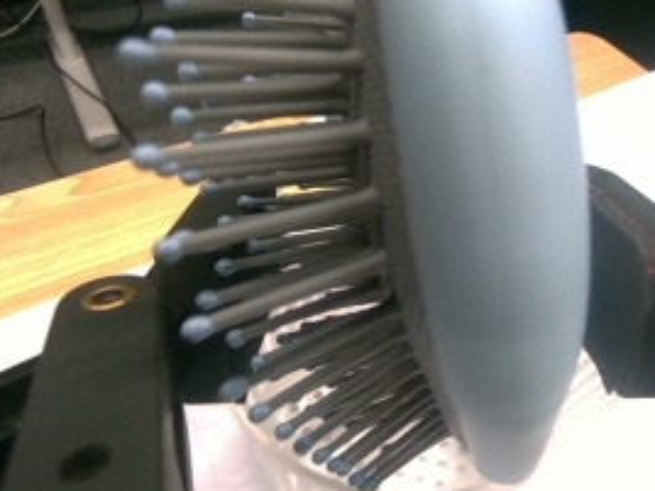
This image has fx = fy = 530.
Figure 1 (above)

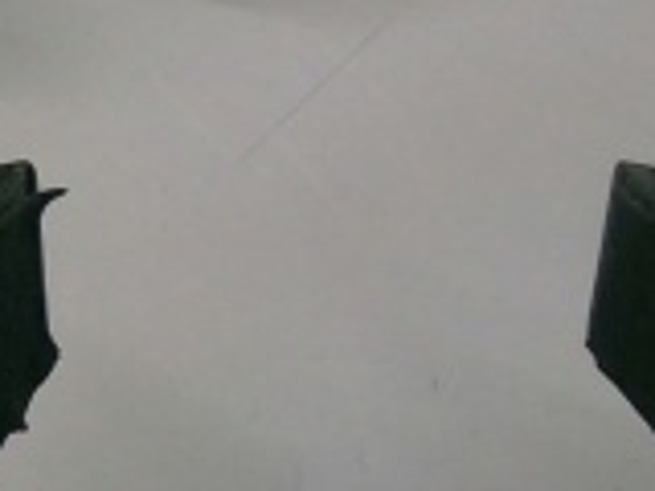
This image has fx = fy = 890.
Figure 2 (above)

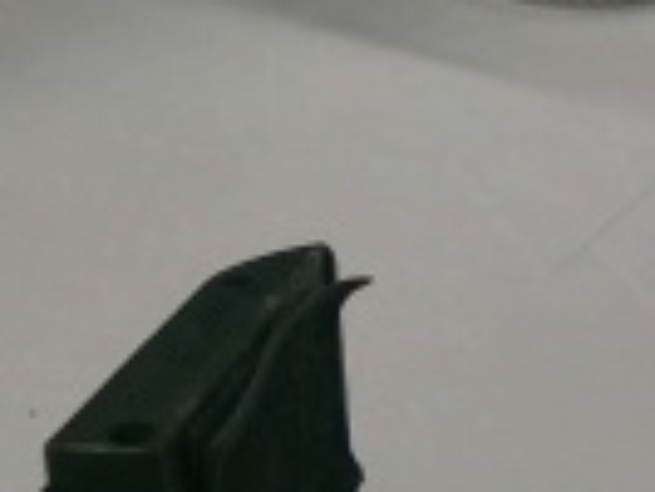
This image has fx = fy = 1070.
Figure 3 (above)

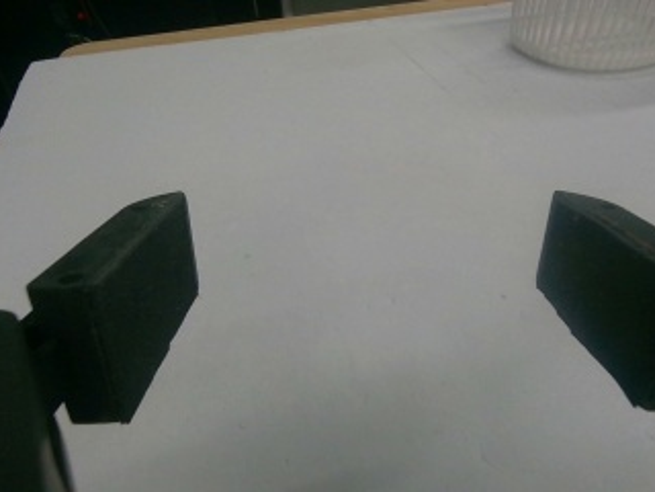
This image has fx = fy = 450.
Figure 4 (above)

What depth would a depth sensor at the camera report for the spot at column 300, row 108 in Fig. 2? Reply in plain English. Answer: Around 24.8 cm.
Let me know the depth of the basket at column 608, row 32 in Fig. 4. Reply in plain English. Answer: Close to 28.0 cm.
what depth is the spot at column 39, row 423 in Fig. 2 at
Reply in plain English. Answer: It's roughly 17.6 cm from the lens.
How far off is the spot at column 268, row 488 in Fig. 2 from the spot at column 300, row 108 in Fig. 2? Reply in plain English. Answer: I'd say 11.8 cm.
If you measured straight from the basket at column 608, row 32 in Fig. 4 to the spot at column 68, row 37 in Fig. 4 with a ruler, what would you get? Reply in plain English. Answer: About 171.2 cm.
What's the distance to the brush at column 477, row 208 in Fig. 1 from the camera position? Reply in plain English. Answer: Somewhere near 6.0 cm.
